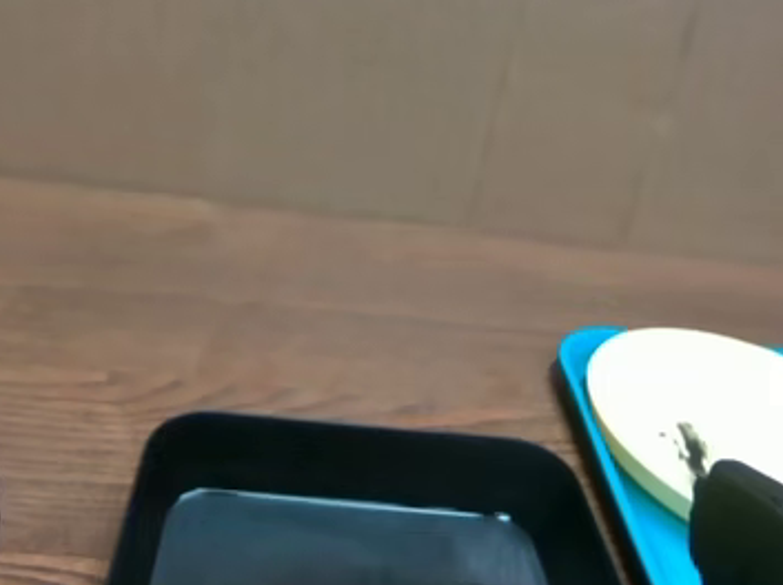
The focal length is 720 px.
(1) Left or right of the claw is the smaller black tray at (x=435, y=537)?
Solution: right
(2) By how much should the gripper move forward to bring its tips level with the smaller black tray at (x=435, y=537) in cm?
Solution: 15.9 cm
(3) How far above or below the gripper's pointing line is the smaller black tray at (x=435, y=537) in the wrist camera image in cm?
Solution: 18.9 cm down
